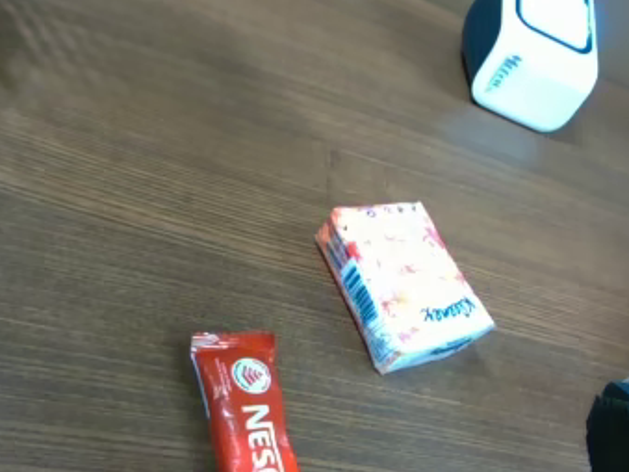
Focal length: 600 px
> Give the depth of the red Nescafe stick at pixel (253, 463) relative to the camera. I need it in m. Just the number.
0.199
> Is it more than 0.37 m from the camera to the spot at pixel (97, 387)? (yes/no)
no
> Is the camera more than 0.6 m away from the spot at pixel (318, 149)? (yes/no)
no
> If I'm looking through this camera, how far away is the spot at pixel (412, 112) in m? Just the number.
0.425
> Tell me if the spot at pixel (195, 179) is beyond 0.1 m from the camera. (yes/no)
yes
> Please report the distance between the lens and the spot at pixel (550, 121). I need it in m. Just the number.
0.480
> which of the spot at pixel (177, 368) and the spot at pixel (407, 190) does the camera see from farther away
spot at pixel (407, 190)
